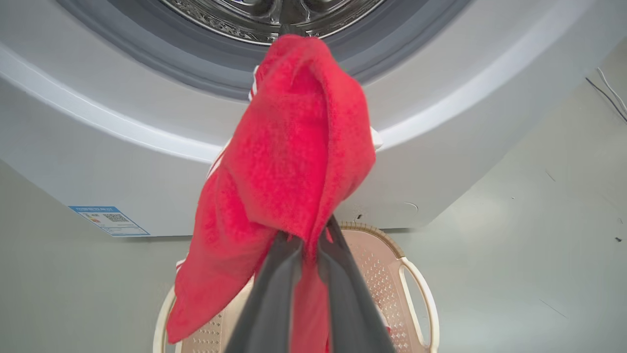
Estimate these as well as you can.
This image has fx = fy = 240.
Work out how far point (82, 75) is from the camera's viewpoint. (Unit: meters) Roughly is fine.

0.19

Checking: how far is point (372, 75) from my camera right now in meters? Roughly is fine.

0.20

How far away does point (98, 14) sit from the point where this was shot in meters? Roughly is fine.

0.15

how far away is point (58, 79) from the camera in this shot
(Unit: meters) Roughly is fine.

0.19

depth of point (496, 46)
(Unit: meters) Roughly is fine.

0.17

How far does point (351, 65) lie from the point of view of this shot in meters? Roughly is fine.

0.20

